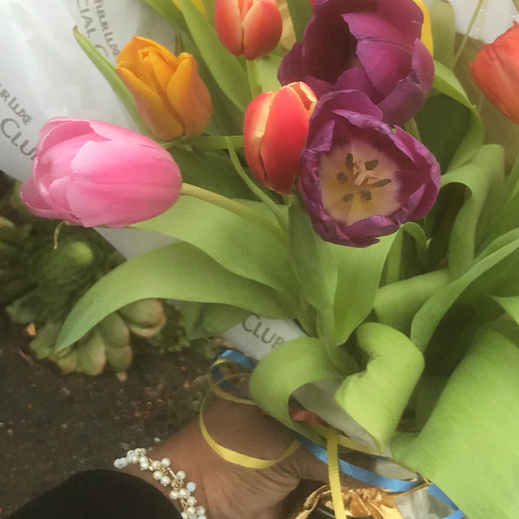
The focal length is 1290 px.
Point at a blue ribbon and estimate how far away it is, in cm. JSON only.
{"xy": [358, 470], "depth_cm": 58.0}
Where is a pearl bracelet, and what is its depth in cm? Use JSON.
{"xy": [180, 501], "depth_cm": 62.6}
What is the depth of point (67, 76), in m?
0.540
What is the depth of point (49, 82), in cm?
53.6
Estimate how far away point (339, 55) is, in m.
0.442
